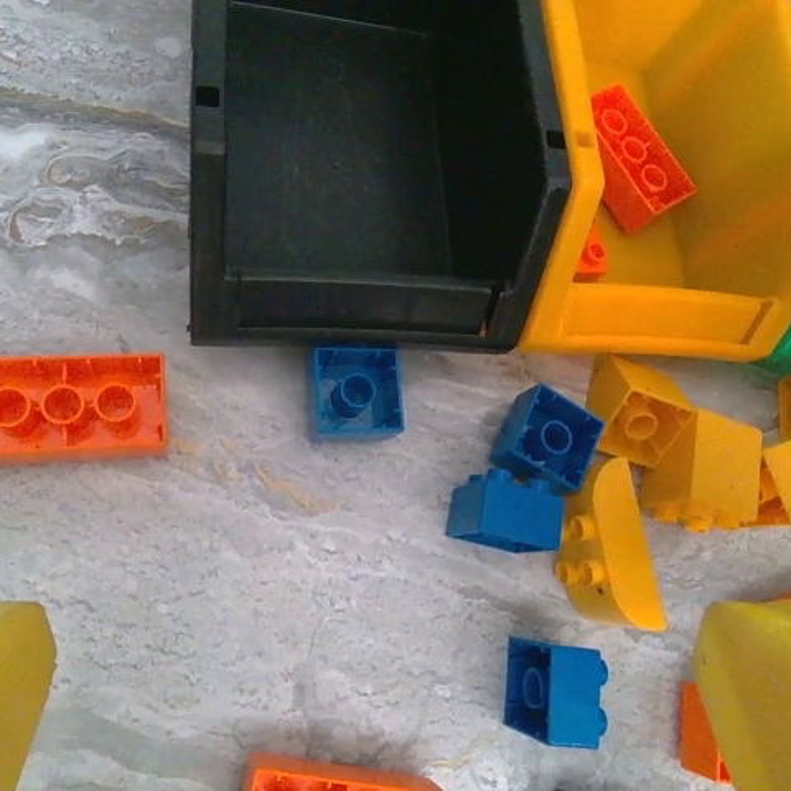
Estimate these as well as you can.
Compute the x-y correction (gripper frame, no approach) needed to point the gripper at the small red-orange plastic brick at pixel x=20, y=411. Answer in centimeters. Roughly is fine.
11 cm to the left, then 2 cm down
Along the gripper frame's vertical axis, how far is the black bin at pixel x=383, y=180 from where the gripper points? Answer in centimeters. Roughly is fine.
4 cm up
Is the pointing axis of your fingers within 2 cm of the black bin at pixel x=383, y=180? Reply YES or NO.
NO
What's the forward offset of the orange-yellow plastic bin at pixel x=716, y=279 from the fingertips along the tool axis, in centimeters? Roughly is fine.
~22 cm
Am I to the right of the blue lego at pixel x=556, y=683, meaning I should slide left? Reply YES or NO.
NO
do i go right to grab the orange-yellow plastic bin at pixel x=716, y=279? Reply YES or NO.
YES
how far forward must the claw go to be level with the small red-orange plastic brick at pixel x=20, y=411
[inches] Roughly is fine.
~5 in
